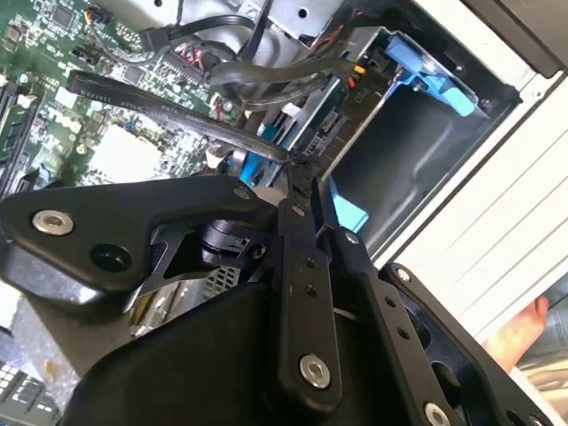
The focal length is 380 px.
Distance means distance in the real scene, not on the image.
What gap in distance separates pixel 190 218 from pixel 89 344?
3.7cm

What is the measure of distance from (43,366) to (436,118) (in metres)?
0.222

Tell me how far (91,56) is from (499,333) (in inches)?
23.58

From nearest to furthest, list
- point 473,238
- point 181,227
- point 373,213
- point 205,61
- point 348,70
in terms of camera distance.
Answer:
1. point 181,227
2. point 348,70
3. point 373,213
4. point 205,61
5. point 473,238

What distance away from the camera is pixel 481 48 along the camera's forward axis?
0.147 meters

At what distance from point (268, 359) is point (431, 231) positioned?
34.7 centimetres

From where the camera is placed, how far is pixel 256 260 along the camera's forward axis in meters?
0.112

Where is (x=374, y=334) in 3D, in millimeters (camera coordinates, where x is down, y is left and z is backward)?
(26, -20, -82)

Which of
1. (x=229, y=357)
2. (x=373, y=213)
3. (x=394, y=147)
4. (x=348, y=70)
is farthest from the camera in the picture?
(x=394, y=147)

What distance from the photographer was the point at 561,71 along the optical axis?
0.151 metres

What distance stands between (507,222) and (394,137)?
0.206 metres

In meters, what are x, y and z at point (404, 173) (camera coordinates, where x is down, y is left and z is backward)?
(-0.023, -0.071, -0.221)

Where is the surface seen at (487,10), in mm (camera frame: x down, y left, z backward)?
(-78, -78, -140)

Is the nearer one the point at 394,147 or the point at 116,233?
the point at 116,233

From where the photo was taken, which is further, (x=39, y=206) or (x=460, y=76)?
(x=460, y=76)

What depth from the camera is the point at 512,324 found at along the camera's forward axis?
1.767 ft

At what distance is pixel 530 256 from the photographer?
39.8 centimetres

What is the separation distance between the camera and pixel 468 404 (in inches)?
3.38

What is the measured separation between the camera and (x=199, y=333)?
70 mm

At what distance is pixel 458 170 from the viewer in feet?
0.567

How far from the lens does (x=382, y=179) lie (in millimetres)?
237

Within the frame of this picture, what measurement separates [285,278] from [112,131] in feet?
0.883

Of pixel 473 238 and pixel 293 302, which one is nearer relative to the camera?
pixel 293 302
